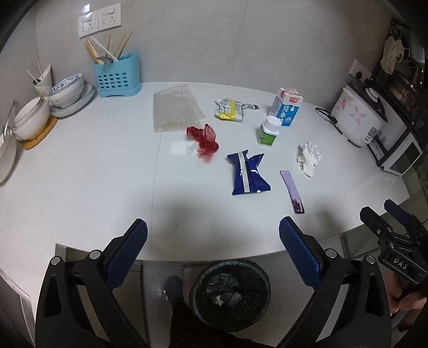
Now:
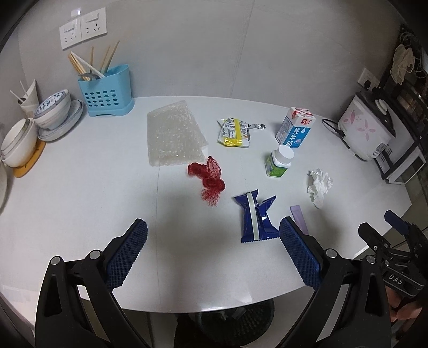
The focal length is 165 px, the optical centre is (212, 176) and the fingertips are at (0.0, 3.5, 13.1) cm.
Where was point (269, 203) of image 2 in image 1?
[258, 158]
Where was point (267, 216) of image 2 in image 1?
[256, 170]
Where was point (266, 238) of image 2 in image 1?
[256, 191]
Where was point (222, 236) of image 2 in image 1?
[215, 188]
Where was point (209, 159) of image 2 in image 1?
[206, 126]
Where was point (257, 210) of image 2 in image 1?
[247, 164]
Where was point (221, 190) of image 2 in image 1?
[215, 150]
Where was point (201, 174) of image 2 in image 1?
[198, 137]
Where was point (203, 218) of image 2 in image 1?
[198, 173]
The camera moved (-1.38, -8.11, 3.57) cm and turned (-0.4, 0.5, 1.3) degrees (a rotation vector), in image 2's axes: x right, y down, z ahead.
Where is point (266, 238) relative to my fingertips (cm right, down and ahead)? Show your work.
Match in image 1: (256, 191)
Lens distortion: too large to triangulate
Estimated depth ≈ 25.3 cm
Right of the camera ≈ 9.1 cm
Down from the camera ≈ 10.4 cm
From the fingertips = (right, down, depth) - fingertips = (9.1, 10.4, 25.3) - (0.0, 3.5, 13.1) = (9.1, 6.9, 12.2) cm
Between the fingers? no
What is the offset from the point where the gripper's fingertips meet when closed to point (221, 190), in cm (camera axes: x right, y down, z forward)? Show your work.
Match in image 1: (215, 150)
Lens distortion: small
Corrected for the turn = (215, 150) rotated by (0.4, -0.5, -1.3) degrees = (213, 149)
Parallax in y = 149 - 190 = -41 px
Pixels from centre = 149 - 176 = -27 px
Depth = (focal length * move down - pixels from centre * move ahead) / parallax = (165 * (-8.11) - (-27) * 3.57) / (-41) = (-1338.15 - (-96.39)) / (-41) = -1241.76 / (-41) = 30.3 cm
Right of the camera = (x - centre x) * depth / focal length = (221 - 212) * 30.3 / 165 = 1.7 cm
Down from the camera = (y - centre y) * depth / focal length = (190 - 176) * 30.3 / 165 = 2.6 cm
From the fingertips = (right, down, depth) - fingertips = (1.7, 2.6, 30.3) - (0.0, 3.5, 13.1) = (1.7, -0.9, 17.2) cm
Between the fingers? no
